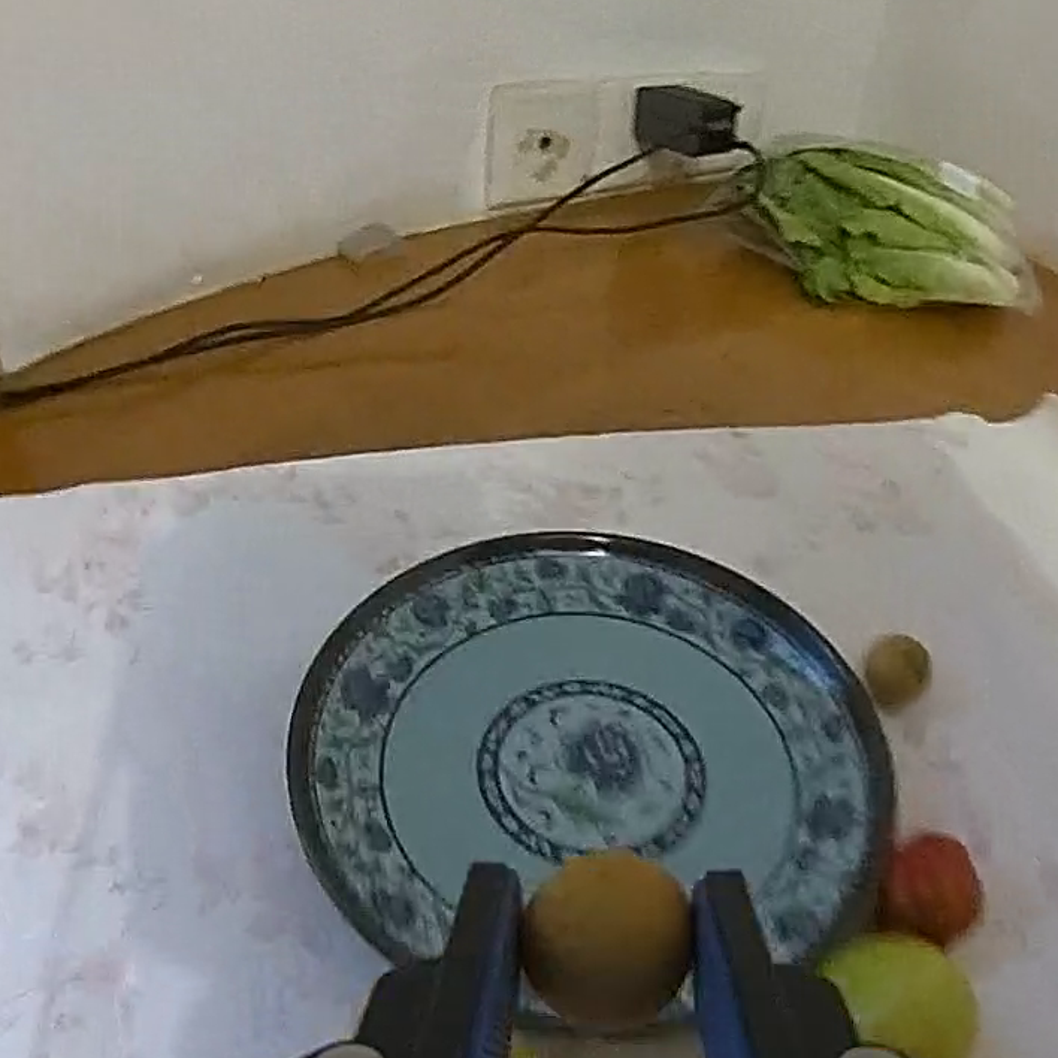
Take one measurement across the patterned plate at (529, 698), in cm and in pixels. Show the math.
Actual size: about 17.7 cm
Edge pixels: (289, 746), (885, 746)
Size in pixels = 885 - 289 = 596 px
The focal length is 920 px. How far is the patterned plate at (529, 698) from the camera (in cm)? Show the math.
Depth = focal length * actual size / size in pixels = 920 * 17.7 / 596 = 27.3 cm
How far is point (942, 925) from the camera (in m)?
0.229
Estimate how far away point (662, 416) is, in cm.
42.0
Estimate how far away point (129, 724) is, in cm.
26.2
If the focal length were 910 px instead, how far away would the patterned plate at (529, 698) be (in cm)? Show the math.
Depth = focal length * actual size / size in pixels = 910 * 17.7 / 596 = 27.0 cm
